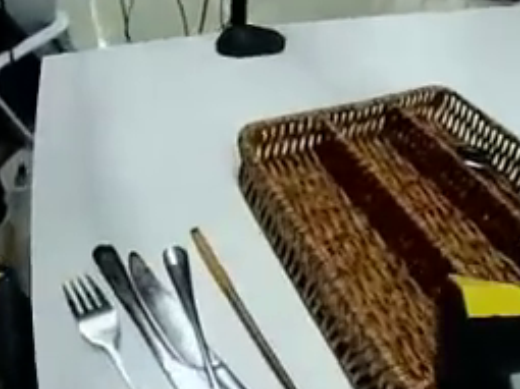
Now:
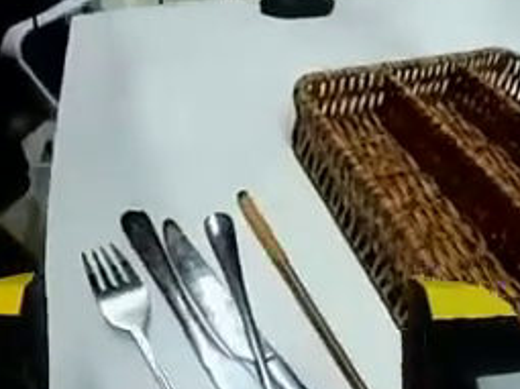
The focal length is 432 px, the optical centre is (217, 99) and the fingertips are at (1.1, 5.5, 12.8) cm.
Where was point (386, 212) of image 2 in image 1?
[309, 247]
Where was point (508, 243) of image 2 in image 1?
[427, 269]
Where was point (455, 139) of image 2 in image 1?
[380, 179]
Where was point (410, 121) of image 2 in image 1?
[343, 161]
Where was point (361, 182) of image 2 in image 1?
[290, 222]
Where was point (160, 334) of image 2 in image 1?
[129, 349]
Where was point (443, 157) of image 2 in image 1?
[372, 194]
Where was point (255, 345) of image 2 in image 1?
[206, 356]
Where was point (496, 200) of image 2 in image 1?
[415, 233]
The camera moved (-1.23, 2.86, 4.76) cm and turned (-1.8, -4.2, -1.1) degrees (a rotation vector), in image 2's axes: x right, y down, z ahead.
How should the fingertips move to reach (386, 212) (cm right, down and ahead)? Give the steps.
Match in image 1: (309, 247)
Lens distortion: too large to triangulate
Depth by eye ≈ 20.8 cm
Right of the camera ≈ 8.8 cm
Down from the camera ≈ 6.0 cm
From the fingertips = (right, down, depth) − fingertips = (8.8, 6.0, 20.8) − (1.1, 5.5, 12.8) = (7.7, 0.5, 8.0) cm
Would closing now pinch that exact spot? no
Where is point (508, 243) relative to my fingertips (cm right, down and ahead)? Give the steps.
Match in image 1: (427, 269)
Lens distortion: too large to triangulate
Depth by eye ≈ 20.7 cm
Right of the camera ≈ 17.6 cm
Down from the camera ≈ 8.8 cm
From the fingertips = (right, down, depth) − fingertips = (17.6, 8.8, 20.7) − (1.1, 5.5, 12.8) = (16.5, 3.3, 7.9) cm
Would closing now pinch that exact spot? no
